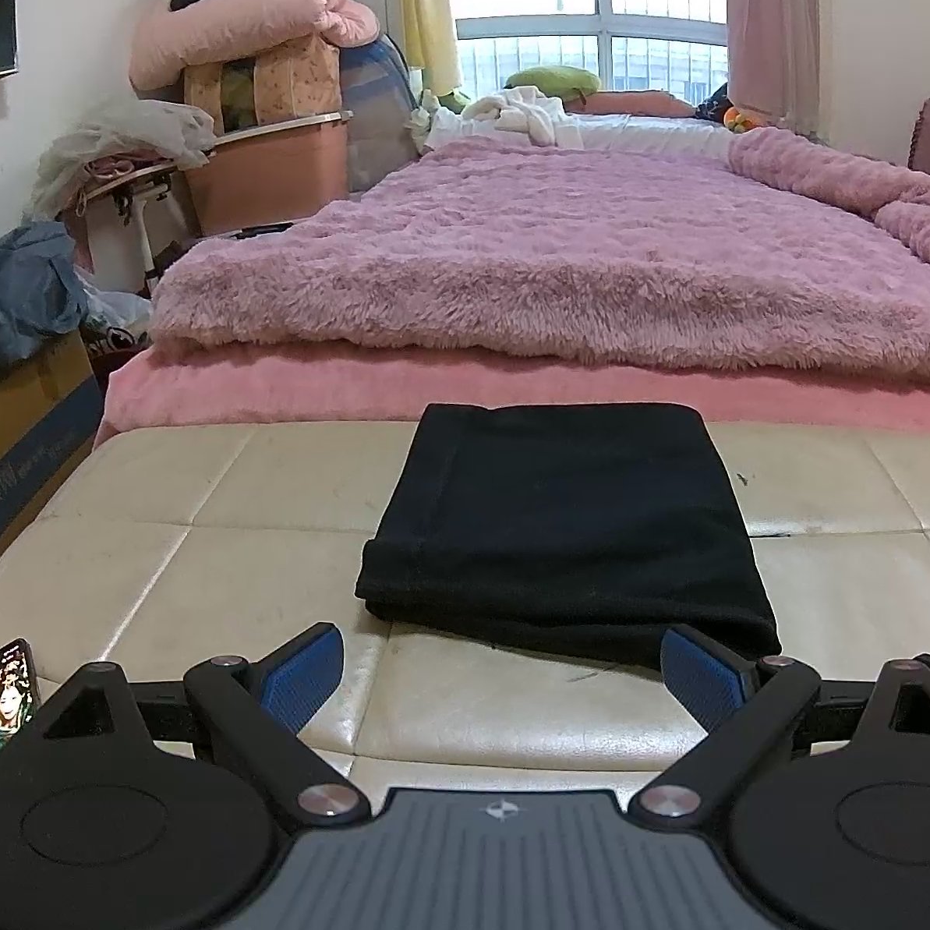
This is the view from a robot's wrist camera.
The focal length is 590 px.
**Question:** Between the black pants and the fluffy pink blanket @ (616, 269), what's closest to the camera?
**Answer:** the black pants

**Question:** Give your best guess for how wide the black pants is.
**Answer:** roughly 23.4 centimeters

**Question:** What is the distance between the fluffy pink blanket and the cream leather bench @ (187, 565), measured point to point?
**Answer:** roughly 46.3 centimeters

